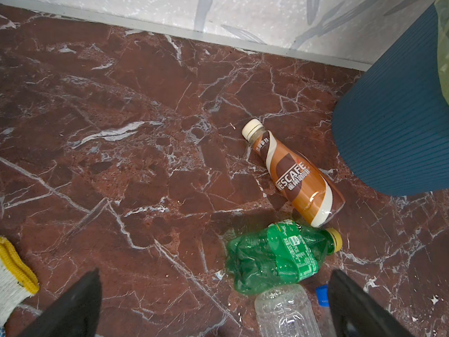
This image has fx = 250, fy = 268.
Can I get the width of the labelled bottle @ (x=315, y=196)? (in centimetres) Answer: Looks like 5.2cm.
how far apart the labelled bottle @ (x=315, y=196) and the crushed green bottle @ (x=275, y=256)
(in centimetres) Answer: Close to 8.7cm.
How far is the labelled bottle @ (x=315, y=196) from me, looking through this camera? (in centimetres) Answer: It's about 32.1cm away.
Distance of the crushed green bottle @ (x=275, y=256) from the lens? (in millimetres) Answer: Around 303mm.
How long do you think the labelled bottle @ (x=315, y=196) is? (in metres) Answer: Around 0.167m, longest side.
